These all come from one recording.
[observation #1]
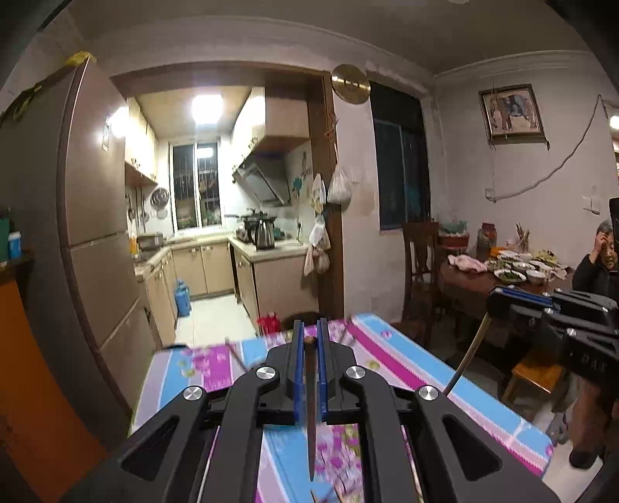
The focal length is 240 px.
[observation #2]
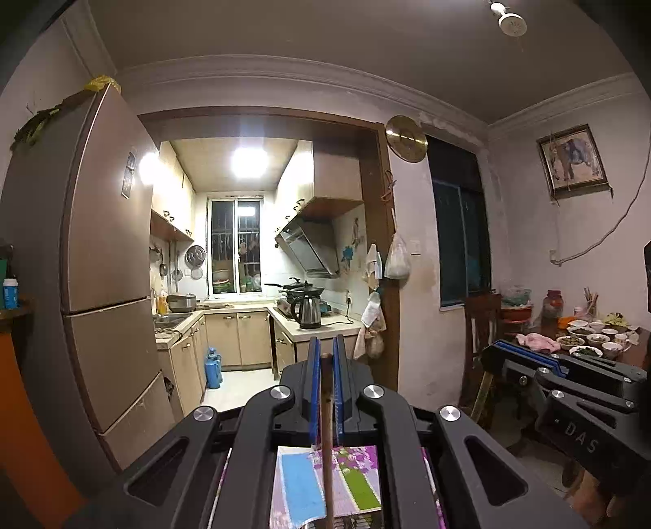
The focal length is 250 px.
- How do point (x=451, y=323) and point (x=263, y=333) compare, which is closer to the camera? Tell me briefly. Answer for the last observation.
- Point (x=451, y=323).
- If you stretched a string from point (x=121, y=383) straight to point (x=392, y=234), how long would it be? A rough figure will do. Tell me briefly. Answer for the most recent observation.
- roughly 1.5 meters
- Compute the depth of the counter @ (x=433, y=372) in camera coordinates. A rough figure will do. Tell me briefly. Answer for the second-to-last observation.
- About 0.5 meters.
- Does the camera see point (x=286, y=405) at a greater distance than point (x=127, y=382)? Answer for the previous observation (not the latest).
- Nope
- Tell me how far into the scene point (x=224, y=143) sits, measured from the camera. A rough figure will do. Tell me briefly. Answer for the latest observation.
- Its depth is about 1.9 meters.
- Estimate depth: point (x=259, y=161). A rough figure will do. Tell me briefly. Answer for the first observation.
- Roughly 2.2 meters.
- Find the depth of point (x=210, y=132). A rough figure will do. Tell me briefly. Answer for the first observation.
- Roughly 2.9 meters from the viewpoint.
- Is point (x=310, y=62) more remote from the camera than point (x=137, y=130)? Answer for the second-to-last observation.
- Nope
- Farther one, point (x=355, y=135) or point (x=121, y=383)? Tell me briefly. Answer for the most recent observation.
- Point (x=355, y=135) is further.
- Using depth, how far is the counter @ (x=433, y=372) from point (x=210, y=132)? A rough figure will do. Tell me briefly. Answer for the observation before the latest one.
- approx 3.7 meters
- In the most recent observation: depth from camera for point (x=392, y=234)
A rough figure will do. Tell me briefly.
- 1.4 meters.
